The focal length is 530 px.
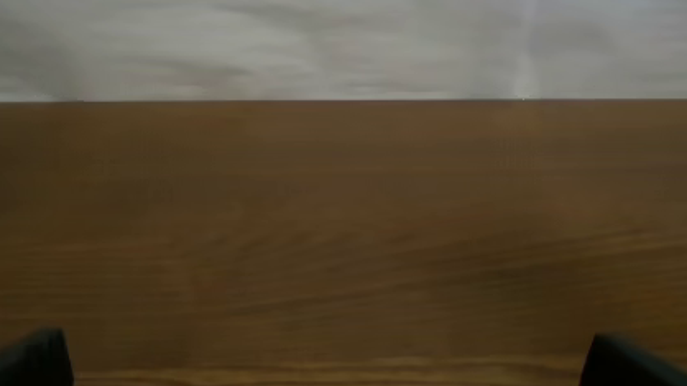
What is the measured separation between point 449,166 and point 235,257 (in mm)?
231

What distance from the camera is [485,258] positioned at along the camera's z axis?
15.80 inches

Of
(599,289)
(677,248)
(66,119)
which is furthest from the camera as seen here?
(66,119)

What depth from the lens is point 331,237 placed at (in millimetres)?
416

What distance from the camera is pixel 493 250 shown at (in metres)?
0.409

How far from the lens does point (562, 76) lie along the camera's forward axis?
2.132 ft

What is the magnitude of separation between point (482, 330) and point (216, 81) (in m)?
0.424

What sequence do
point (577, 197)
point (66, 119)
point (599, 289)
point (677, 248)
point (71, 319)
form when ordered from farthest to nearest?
1. point (66, 119)
2. point (577, 197)
3. point (677, 248)
4. point (599, 289)
5. point (71, 319)

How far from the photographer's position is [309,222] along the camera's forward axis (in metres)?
0.432

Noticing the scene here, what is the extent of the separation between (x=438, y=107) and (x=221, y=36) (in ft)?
0.867

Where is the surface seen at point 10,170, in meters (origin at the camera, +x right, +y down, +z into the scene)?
(-0.311, -0.021, 0.482)

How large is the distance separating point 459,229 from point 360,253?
8.6 cm

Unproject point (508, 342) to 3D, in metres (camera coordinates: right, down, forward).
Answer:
(0.101, 0.091, 0.334)

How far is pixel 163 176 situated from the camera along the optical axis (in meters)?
0.481

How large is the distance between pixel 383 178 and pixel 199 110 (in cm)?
24.3

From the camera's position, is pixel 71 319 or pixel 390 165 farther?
pixel 390 165

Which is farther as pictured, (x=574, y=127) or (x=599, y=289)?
(x=574, y=127)

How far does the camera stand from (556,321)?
13.81 inches

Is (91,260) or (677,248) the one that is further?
(677,248)

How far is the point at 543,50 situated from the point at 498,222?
291 mm

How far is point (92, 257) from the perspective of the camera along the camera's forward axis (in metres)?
0.386

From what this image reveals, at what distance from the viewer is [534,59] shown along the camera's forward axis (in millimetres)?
636

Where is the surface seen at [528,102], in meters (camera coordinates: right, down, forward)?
(0.225, -0.111, 0.655)
